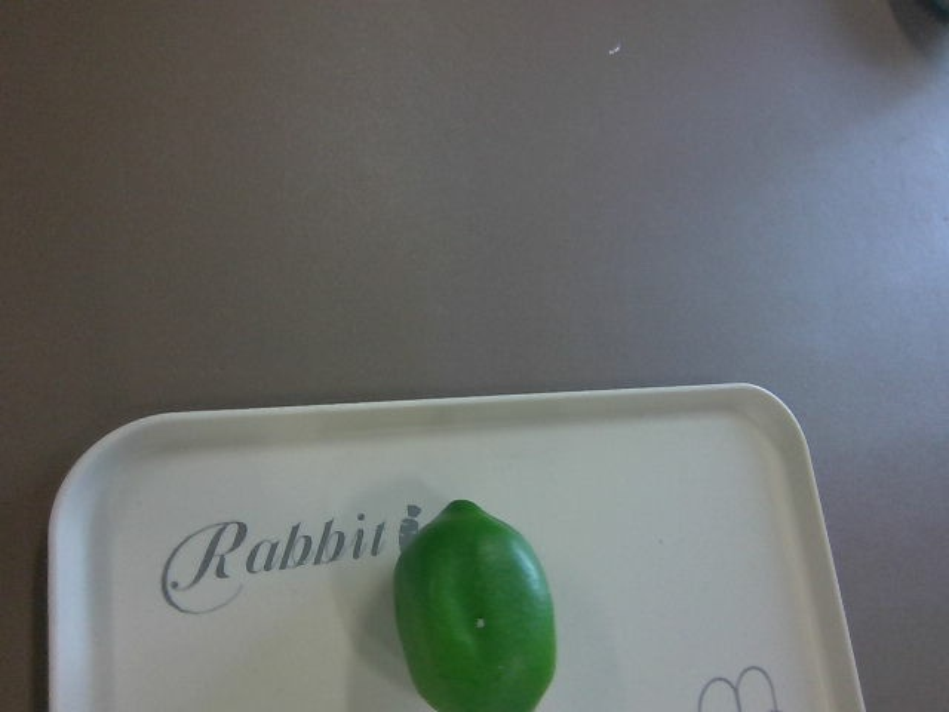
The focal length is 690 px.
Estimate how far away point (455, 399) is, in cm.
26.4
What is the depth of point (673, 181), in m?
0.353
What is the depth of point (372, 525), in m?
0.248
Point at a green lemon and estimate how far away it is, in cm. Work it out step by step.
Pixel: (472, 594)
Endpoints: (395, 605), (552, 605)
Size in pixels = 552 - 395 = 157 px
Actual size: about 5.0 cm
Distance = focal length * actual size / size in pixels = 690 * 5.0 / 157 = 22.0 cm
